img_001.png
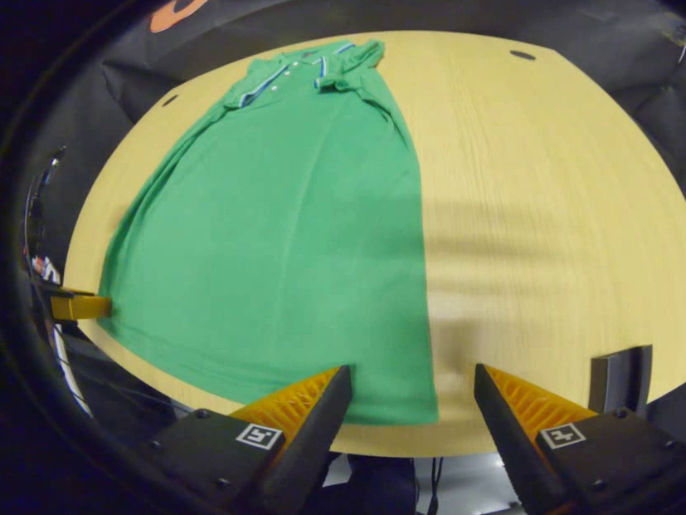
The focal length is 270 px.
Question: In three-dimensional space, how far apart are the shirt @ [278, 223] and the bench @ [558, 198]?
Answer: Close to 22.4 cm.

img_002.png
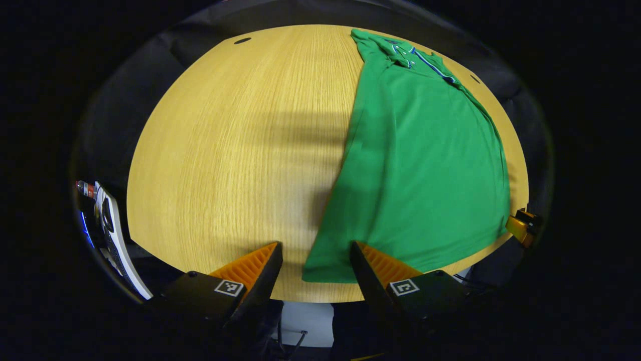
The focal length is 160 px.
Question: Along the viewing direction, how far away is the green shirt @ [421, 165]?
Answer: Roughly 15.3 cm from the viewpoint.

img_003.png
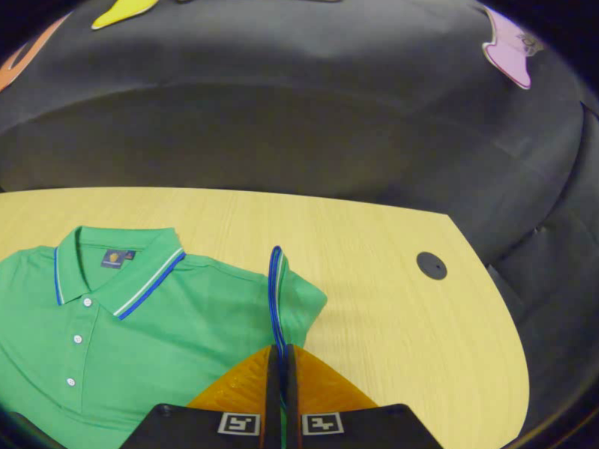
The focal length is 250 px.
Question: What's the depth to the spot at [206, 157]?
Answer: 31.0 cm from the camera.

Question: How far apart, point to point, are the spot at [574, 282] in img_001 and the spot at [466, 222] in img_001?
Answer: Close to 9.4 cm.

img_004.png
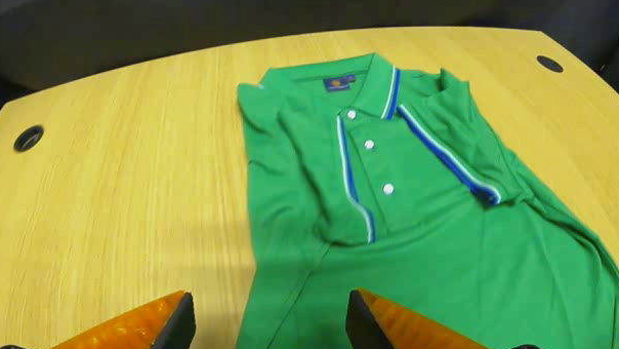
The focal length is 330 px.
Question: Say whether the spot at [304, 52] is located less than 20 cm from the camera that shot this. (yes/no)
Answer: no

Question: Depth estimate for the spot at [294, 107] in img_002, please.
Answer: Depth: 16.4 cm.

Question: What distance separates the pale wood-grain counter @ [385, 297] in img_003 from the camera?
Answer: Roughly 24.9 cm from the viewpoint.

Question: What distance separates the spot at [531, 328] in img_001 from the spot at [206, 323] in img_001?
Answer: I get 23.0 cm.

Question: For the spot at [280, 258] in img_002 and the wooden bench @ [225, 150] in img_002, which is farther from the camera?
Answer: I think the wooden bench @ [225, 150] in img_002.

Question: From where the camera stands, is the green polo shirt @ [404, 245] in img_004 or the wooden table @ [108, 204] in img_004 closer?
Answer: Looks like the green polo shirt.

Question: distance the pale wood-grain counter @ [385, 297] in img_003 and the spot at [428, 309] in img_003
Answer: 6.2 cm or so.

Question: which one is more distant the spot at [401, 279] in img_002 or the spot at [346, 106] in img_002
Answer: The spot at [346, 106] in img_002 is further away.

